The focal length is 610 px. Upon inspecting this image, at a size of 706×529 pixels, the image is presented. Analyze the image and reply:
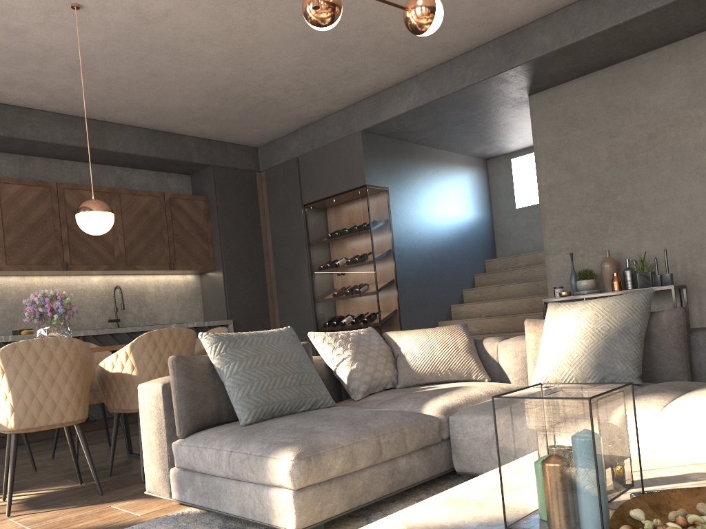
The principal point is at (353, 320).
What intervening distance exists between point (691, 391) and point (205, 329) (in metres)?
5.28

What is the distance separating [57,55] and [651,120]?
4.78m

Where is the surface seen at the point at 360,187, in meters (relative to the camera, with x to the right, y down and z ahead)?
(0.08, -1.39, 6.36)

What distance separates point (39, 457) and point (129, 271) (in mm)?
2403

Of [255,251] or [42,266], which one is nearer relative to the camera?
[42,266]

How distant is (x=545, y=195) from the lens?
5.72m

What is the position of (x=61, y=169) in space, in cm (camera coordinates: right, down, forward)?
(-301, -155, 628)

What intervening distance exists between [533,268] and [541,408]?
6203mm

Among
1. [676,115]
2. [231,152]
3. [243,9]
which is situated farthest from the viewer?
[231,152]

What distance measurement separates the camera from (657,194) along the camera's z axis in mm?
5030

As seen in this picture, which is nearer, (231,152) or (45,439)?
(45,439)

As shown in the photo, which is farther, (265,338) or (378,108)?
(378,108)

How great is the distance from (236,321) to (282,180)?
1754 mm

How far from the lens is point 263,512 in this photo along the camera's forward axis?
2.16 meters

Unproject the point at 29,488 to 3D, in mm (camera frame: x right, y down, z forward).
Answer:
(-1860, 965, 3499)

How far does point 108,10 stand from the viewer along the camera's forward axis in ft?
13.6

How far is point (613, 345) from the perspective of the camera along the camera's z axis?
267cm

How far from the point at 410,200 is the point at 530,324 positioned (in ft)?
12.7

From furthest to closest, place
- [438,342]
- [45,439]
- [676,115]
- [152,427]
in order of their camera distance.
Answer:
[45,439] → [676,115] → [438,342] → [152,427]

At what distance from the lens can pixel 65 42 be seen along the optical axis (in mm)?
4524

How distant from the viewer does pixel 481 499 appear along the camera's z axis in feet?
4.57

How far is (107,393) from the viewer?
3472mm

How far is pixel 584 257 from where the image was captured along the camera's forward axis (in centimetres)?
549
